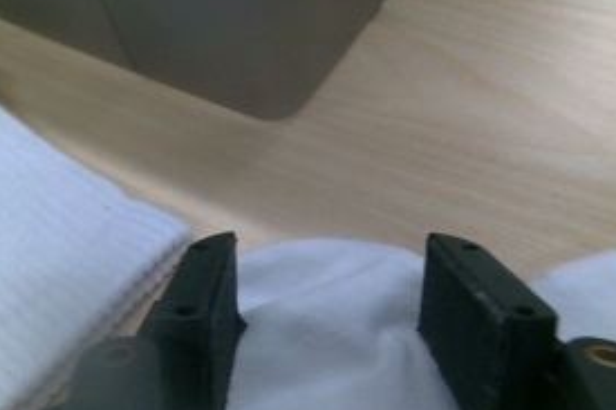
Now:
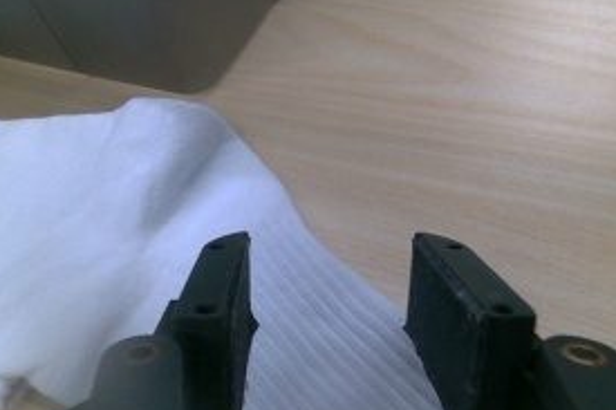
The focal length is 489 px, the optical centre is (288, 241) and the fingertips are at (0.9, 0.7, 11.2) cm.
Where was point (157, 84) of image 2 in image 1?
[228, 101]
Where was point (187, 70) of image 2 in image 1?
[271, 92]
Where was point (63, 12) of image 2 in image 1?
[131, 5]
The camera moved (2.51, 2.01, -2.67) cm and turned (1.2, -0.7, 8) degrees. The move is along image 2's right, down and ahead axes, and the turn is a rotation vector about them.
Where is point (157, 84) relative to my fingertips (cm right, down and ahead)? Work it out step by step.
In image 1: (228, 101)
Lens distortion: small
With the camera's turn undone = (228, 101) rotated by (-1.2, 0.7, -8) degrees = (216, 121)
Parallax in x = 216 − 157 = 59 px
Pixels from centre = 216 − 288 = -72 px
Depth = (focal length × move right − pixels from centre × move ahead) / parallax = (489 × 2.51 − (-72) × (-2.67)) / 59 = (1227.39 − 192.24) / 59 = 1035.15 / 59 = 17.5 cm
Right of the camera = (x − centre x) × depth / focal length = (157 − 288) × 17.5 / 489 = -4.7 cm
Down from the camera = (y − centre y) × depth / focal length = (84 − 241) × 17.5 / 489 = -5.6 cm
Offset = (right, down, depth) − fingertips = (-4.7, -5.6, 17.5) − (0.9, 0.7, 11.2) = (-5.6, -6.3, 6.3) cm
Between the fingers? no
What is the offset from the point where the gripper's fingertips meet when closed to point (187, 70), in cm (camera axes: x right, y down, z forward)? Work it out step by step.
In image 1: (271, 92)
Lens distortion: small
With the camera's turn undone = (271, 92) rotated by (-1.2, 0.7, -8) degrees = (257, 107)
Parallax in x = 257 − 187 = 70 px
Pixels from centre = 257 − 288 = -31 px
Depth = (focal length × move right − pixels from centre × move ahead) / parallax = (489 × 2.51 − (-31) × (-2.67)) / 70 = (1227.39 − 82.77) / 70 = 1144.62 / 70 = 16.4 cm
Right of the camera = (x − centre x) × depth / focal length = (187 − 288) × 16.4 / 489 = -3.4 cm
Down from the camera = (y − centre y) × depth / focal length = (70 − 241) × 16.4 / 489 = -5.7 cm
Offset = (right, down, depth) − fingertips = (-3.4, -5.7, 16.4) − (0.9, 0.7, 11.2) = (-4.3, -6.4, 5.2) cm
Between the fingers? no
